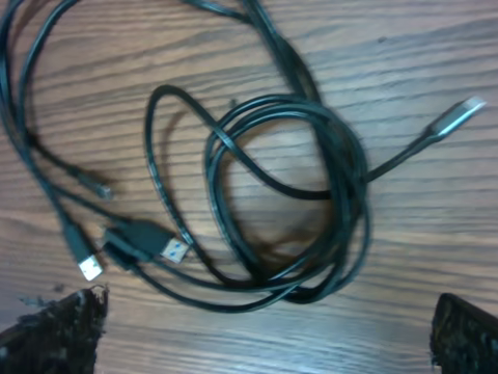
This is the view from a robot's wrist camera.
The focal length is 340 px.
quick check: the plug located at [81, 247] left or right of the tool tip Left
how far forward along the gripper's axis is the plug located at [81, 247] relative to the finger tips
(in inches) 4.5 inches
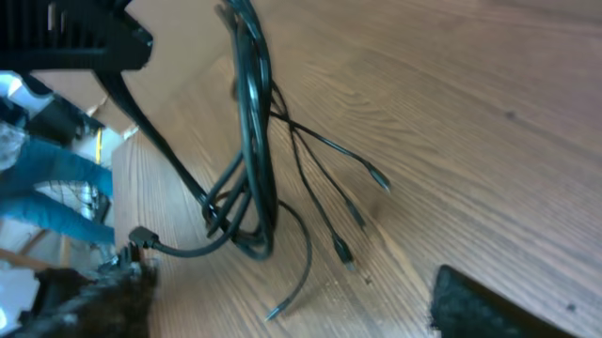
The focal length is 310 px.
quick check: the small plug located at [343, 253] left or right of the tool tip Right
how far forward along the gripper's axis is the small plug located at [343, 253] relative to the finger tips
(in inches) 8.9 inches
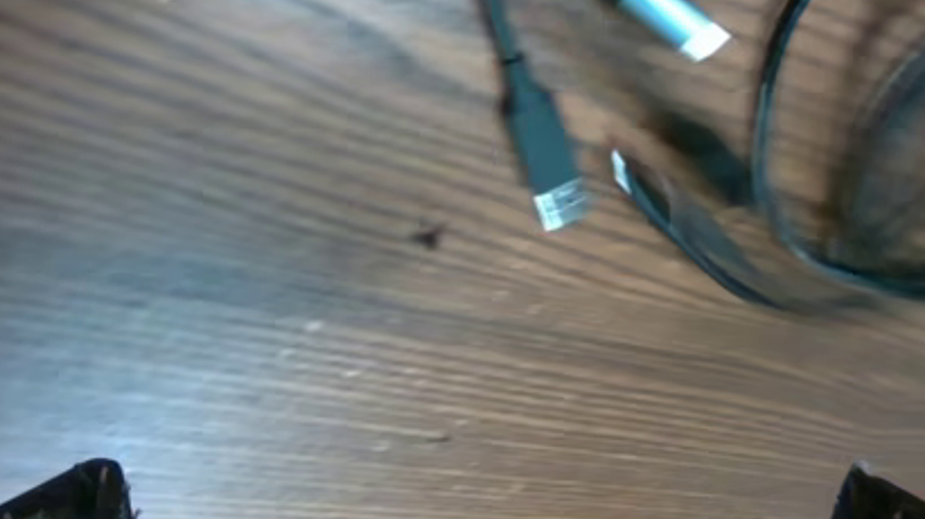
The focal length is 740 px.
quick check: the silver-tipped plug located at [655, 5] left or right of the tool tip Right
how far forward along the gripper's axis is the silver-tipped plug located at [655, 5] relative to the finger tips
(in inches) 5.0 inches
